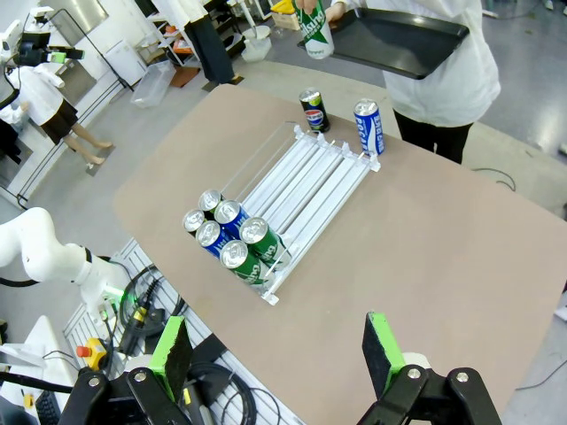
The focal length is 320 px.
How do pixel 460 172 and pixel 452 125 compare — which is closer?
pixel 460 172

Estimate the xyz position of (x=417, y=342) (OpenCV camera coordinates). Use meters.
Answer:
(0.229, 0.208, 0.492)

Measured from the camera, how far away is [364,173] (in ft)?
2.259

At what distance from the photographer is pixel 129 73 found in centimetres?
342.4

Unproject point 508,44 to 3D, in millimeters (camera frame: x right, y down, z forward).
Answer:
(1873, -1462, 1915)

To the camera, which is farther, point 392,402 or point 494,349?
point 494,349

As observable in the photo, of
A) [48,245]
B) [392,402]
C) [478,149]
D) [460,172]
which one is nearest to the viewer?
[392,402]

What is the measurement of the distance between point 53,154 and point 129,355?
3775 mm

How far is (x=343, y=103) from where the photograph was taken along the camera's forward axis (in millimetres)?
2108

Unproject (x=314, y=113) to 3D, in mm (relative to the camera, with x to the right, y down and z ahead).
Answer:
(74, -254, 739)

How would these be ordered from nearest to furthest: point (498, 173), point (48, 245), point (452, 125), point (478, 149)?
point (48, 245), point (452, 125), point (498, 173), point (478, 149)

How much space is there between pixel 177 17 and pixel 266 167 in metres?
1.786

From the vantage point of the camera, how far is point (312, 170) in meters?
0.742

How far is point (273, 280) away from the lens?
24.72 inches

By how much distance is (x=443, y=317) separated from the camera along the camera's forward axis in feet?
1.624

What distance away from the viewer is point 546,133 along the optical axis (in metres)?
1.470

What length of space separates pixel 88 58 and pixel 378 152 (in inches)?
156.96

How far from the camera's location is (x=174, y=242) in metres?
0.792

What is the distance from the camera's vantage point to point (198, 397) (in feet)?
2.217

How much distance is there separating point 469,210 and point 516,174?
128.2cm

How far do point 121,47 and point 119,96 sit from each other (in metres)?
0.681

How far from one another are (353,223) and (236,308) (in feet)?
0.971
